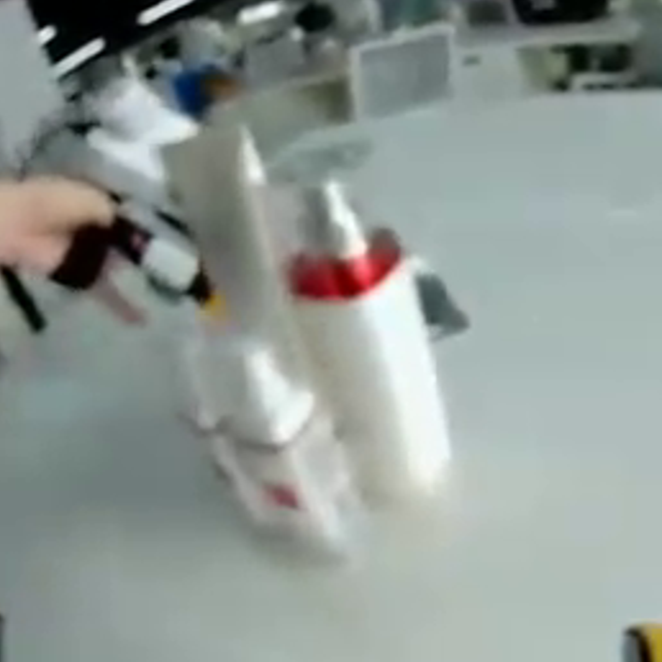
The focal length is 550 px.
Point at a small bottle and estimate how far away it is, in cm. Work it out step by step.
Pixel: (286, 447)
Endpoints: (232, 461), (334, 434)
Size in the image = sqrt((334 - 232)**2 + (461 - 434)**2) = 106 px
True size ~ 4.3 cm
Distance = focal length * true size / size in the image = 550 * 4.3 / 106 = 22.3 cm
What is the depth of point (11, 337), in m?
1.784
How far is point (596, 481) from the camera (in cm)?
22.9
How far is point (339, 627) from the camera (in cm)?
21.6
